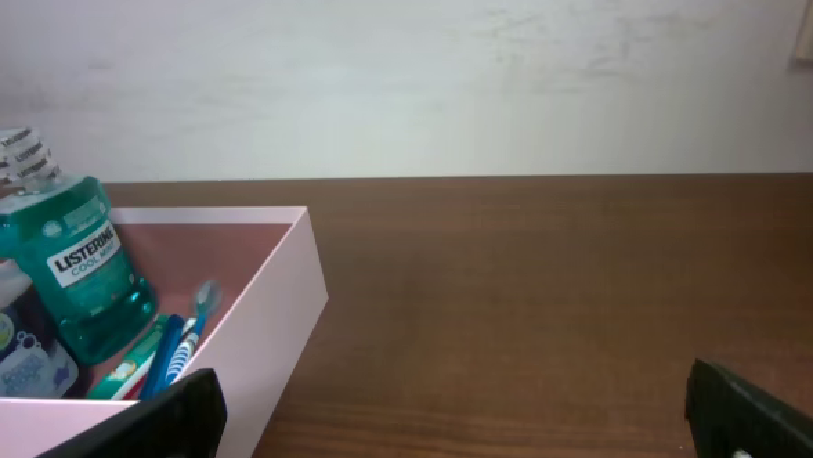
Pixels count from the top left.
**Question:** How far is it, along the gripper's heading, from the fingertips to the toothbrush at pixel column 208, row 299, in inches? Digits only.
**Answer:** 10.2

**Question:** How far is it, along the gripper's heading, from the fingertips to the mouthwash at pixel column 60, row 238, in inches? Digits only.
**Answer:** 7.9

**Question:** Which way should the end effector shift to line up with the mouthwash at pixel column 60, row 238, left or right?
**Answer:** left

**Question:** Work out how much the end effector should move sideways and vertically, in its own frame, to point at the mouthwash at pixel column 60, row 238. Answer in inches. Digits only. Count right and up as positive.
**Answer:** [-10.3, -2.5]

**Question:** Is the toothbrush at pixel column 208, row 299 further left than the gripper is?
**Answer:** Yes.

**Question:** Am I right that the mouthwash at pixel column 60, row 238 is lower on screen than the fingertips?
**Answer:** No.

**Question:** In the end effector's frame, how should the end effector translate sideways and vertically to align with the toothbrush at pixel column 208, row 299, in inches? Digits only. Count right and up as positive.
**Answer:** [-8.1, -5.9]

